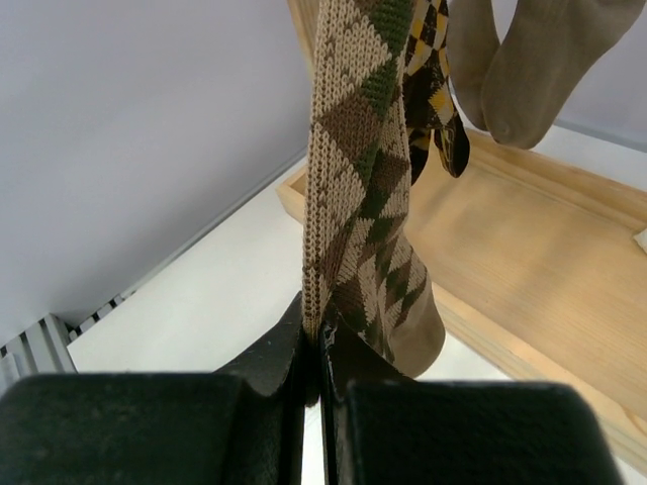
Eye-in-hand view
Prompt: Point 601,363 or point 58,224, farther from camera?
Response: point 58,224

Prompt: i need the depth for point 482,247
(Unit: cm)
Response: 46.9

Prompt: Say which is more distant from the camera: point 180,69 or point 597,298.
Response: point 180,69

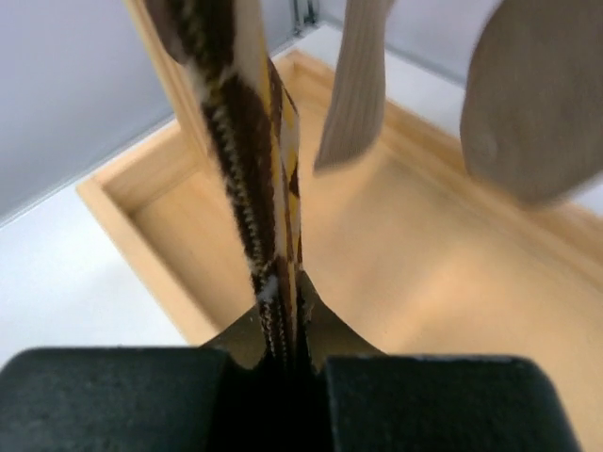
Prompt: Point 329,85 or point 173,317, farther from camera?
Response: point 329,85

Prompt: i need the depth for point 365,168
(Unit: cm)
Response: 32.2

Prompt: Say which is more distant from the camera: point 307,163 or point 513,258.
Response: point 307,163

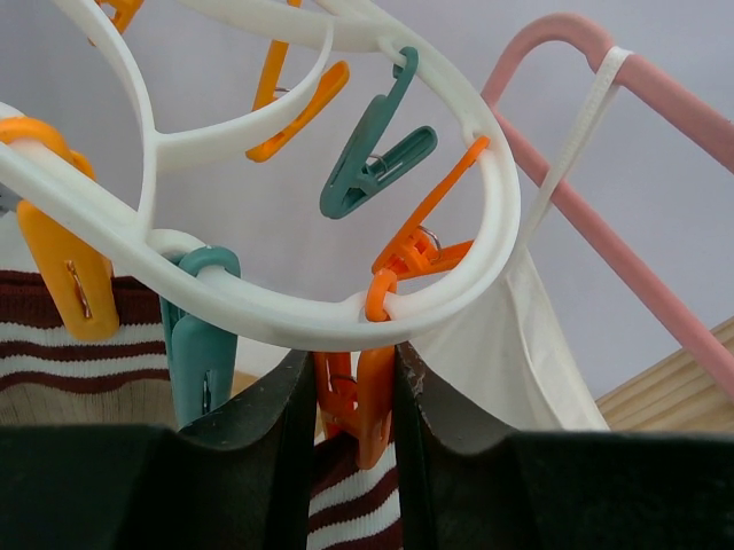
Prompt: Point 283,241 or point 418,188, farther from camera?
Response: point 283,241

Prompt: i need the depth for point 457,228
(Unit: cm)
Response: 53.1

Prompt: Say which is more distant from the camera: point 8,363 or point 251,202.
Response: point 251,202

